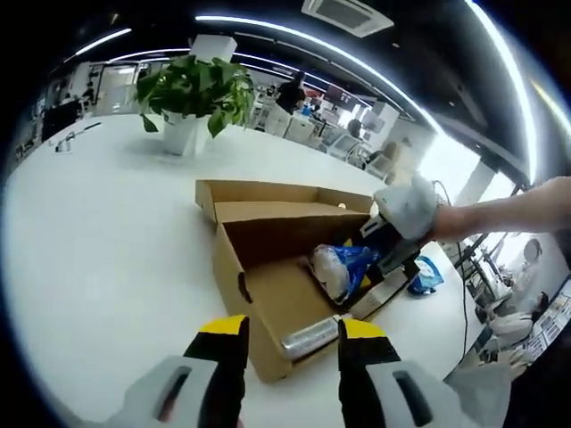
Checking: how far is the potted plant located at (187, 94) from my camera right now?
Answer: Depth: 11.1 inches.
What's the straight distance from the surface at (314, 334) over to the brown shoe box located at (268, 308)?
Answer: Roughly 2.7 inches in a straight line.
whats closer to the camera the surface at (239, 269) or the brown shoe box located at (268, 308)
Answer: It looks like the surface at (239, 269) is nearer.
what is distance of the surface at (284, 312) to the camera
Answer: 8.9 inches, roughly.
